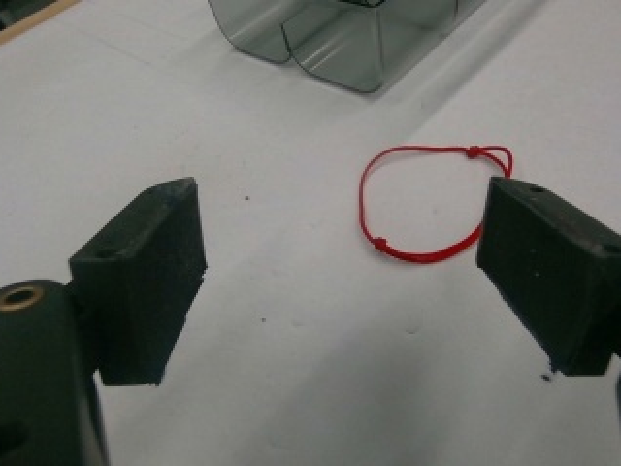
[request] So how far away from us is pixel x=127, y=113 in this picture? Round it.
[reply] It's roughly 23 centimeters from the lens.
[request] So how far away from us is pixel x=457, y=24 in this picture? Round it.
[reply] It's roughly 22 centimeters from the lens.
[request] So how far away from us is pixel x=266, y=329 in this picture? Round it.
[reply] It's roughly 14 centimeters from the lens.
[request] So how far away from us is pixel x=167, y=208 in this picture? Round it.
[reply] It's roughly 9 centimeters from the lens.
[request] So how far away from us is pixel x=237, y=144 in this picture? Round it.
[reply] It's roughly 20 centimeters from the lens.
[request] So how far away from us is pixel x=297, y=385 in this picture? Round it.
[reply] It's roughly 12 centimeters from the lens.
